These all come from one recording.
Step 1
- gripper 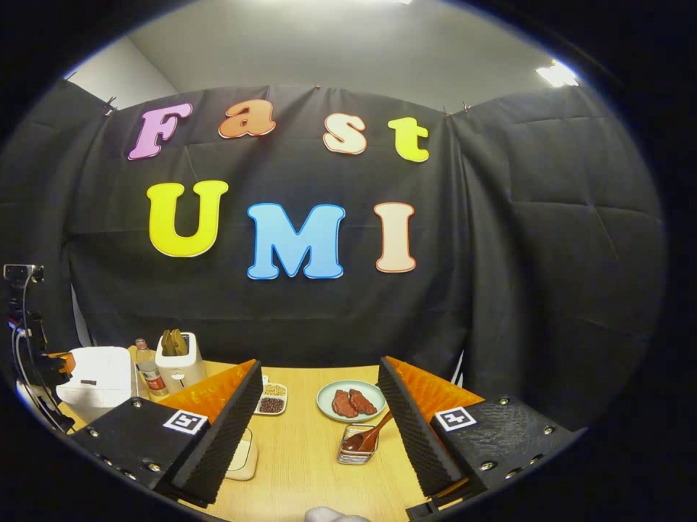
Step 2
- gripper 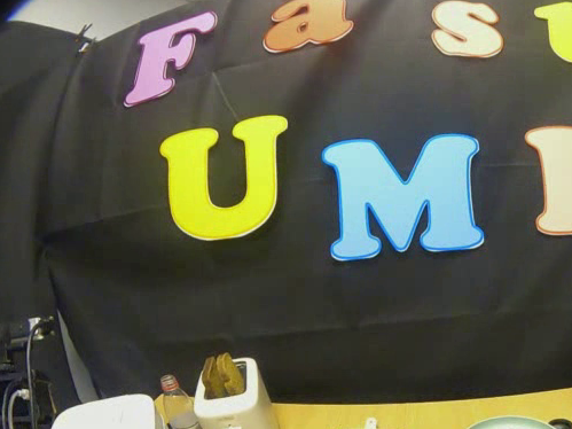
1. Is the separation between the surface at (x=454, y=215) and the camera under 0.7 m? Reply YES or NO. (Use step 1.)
NO
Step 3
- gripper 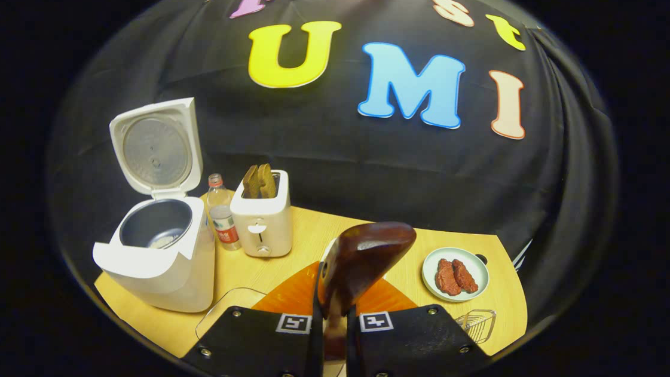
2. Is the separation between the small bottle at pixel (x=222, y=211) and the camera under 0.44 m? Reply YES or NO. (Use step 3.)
YES
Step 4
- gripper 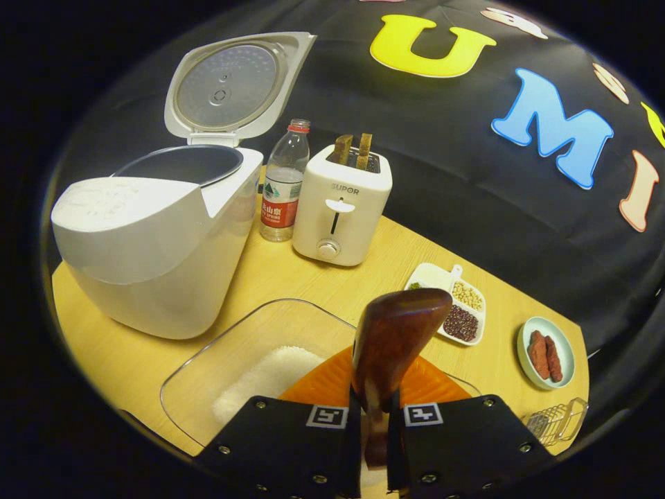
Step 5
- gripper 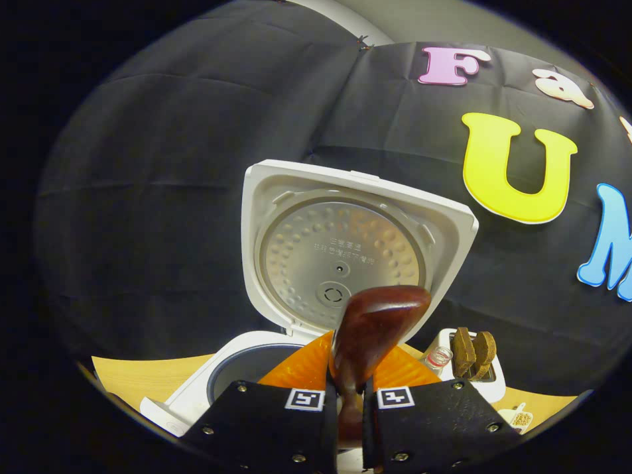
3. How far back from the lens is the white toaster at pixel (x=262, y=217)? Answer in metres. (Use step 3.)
0.339 m
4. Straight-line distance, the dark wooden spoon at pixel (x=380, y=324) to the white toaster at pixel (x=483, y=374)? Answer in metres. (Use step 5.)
0.271 m
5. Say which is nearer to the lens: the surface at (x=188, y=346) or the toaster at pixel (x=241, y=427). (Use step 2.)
the toaster at pixel (x=241, y=427)
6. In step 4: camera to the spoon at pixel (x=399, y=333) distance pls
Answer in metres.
0.066 m
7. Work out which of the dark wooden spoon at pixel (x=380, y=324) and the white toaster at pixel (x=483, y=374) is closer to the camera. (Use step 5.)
the dark wooden spoon
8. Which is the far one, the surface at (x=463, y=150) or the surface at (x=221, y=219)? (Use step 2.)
the surface at (x=221, y=219)
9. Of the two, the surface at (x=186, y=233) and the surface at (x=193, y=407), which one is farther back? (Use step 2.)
the surface at (x=186, y=233)
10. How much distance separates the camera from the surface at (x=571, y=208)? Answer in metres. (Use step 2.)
0.666 m
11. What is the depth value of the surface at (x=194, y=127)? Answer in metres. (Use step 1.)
0.652 m
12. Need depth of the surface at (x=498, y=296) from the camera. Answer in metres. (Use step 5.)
0.349 m
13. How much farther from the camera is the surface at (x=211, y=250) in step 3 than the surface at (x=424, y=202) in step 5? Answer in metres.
0.179 m
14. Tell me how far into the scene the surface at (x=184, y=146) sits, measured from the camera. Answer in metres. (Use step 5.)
0.682 m
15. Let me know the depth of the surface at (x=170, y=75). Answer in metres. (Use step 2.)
0.970 m
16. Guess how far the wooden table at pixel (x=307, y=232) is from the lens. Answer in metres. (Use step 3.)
0.510 m
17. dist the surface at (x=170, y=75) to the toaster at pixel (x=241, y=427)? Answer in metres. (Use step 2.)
0.986 m
